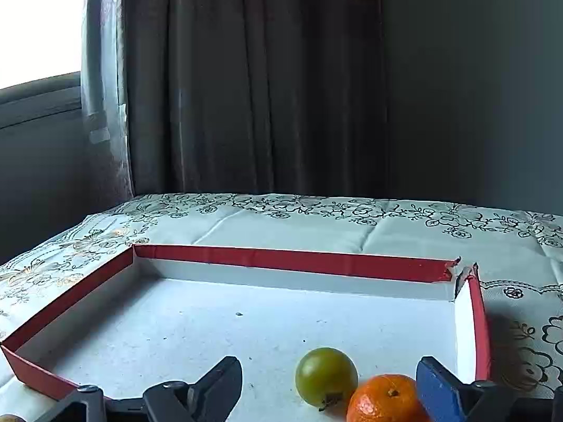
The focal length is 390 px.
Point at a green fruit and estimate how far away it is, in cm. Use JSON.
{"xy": [326, 374], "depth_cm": 20.5}
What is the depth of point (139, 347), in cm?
26.6
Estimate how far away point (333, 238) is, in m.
0.449
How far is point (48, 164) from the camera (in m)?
0.701
